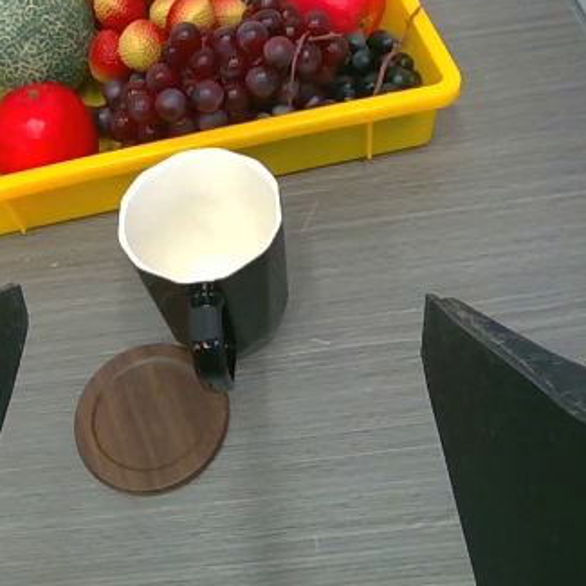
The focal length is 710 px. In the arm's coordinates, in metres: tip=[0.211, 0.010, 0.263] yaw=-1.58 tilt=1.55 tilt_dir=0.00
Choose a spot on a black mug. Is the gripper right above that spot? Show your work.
Black mug: pixel (199, 226)
Where the gripper would land: (308, 578)
Error right in the image ~ -0.042 m
Error up in the image ~ 0.156 m
Image right, in the arm's axes = (cos(yaw), sin(yaw)) = (cos(-1.58), sin(-1.58)) = (-0.009, -1.000)
Image up, in the arm's axes = (-sin(yaw), cos(yaw)) = (1.000, -0.009)
Move = error right * image right + error up * image up = -0.042 * (-0.009, -1.000) + 0.156 * (1.000, -0.009) = (0.156, 0.041) m
New position = tip + move = (0.211, 0.010) + (0.156, 0.041) = (0.367, 0.051) m
Length of the move = sqrt(0.156**2 + 0.041**2) = 0.161 m
Lined up (within 0.02 m)? 0.161 >= 0.02, so no
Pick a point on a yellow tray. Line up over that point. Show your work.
Yellow tray: pixel (366, 125)
Where the gripper would land: (308, 578)
Error right in the image ~ 0.058 m
Error up in the image ~ 0.264 m
Image right, in the arm's axes = (cos(yaw), sin(yaw)) = (cos(-1.58), sin(-1.58)) = (-0.009, -1.000)
Image up, in the arm's axes = (-sin(yaw), cos(yaw)) = (1.000, -0.009)
Move = error right * image right + error up * image up = 0.058 * (-0.009, -1.000) + 0.264 * (1.000, -0.009) = (0.263, -0.060) m
New position = tip + move = (0.211, 0.010) + (0.263, -0.060) = (0.474, -0.050) m
Length of the move = sqrt(0.263**2 + (-0.060)**2) = 0.270 m
Lined up already (within 0.02 m)? 0.270 >= 0.02, so no
